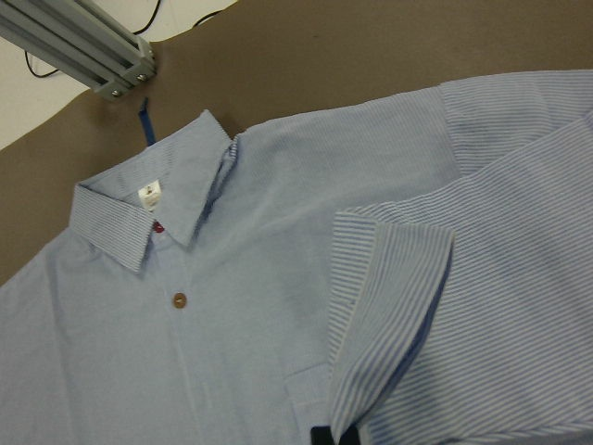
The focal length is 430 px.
Input: How far does point column 248, row 69 lie from the point of view of this shot? Answer in a sentence.
Output: The depth of point column 248, row 69 is 15.4 inches.
Input: How far off is point column 2, row 388 from point column 125, row 111? Answer in a sentence.
Output: From point column 125, row 111 to point column 2, row 388 it is 12.2 inches.
Input: Not the pixel distance, the real one: how far is point column 145, row 120 from point column 256, row 77? Reply in plain English.
Output: Straight-line distance, point column 145, row 120 to point column 256, row 77: 4.9 inches.
Input: What depth does the camera see point column 256, row 77 at? Answer in a sentence.
Output: Point column 256, row 77 lies at roughly 15.2 inches from the camera.
Input: What's the z-distance of point column 125, row 111 from the camera? Answer in a sentence.
Output: The camera sees point column 125, row 111 at a depth of 17.2 inches.
Input: What's the depth to point column 145, row 120? Answer in a sentence.
Output: The range from the camera to point column 145, row 120 is 16.7 inches.
